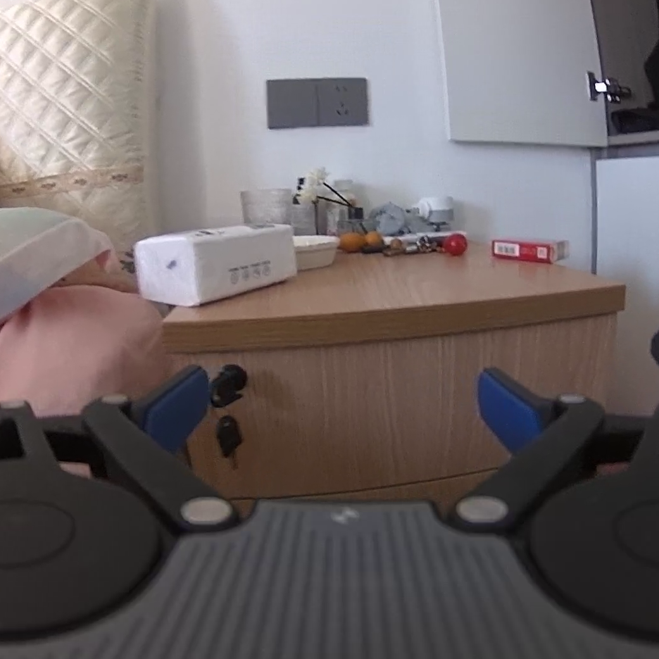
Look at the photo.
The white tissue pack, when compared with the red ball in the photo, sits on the left.
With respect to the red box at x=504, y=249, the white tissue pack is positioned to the left in the frame.
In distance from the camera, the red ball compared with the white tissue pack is farther.
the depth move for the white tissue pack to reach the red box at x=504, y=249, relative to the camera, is farther
